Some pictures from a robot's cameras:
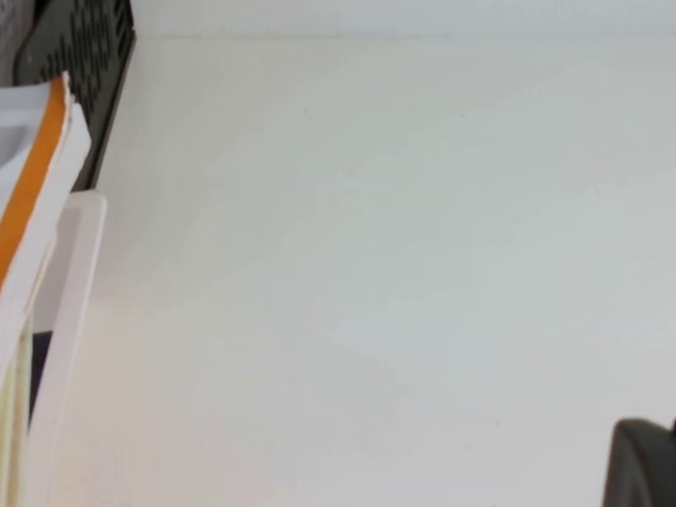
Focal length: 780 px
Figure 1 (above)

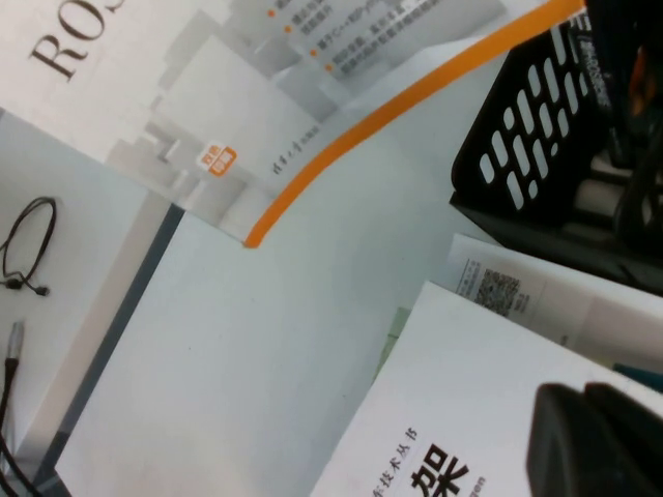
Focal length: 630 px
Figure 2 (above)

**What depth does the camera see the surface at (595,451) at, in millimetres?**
90 mm

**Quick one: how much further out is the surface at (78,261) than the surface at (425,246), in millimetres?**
332 mm

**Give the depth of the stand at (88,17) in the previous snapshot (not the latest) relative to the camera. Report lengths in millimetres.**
436 mm

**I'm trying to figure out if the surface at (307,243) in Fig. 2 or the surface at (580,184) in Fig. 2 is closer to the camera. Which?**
the surface at (580,184) in Fig. 2

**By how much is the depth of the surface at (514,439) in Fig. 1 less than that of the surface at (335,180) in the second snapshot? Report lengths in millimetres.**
204 mm

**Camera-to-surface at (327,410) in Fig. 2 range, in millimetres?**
438 mm

